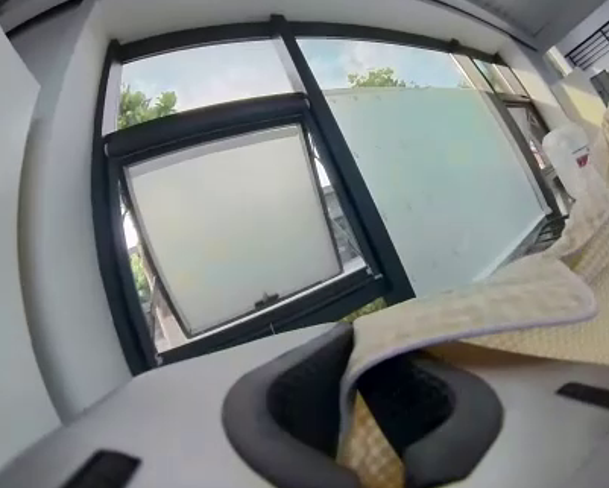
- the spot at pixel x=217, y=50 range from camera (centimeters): 95.0
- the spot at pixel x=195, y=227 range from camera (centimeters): 89.0
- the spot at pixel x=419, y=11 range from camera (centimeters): 102.4
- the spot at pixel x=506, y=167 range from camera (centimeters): 121.9
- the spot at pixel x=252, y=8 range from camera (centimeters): 88.6
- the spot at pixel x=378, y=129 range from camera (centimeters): 103.6
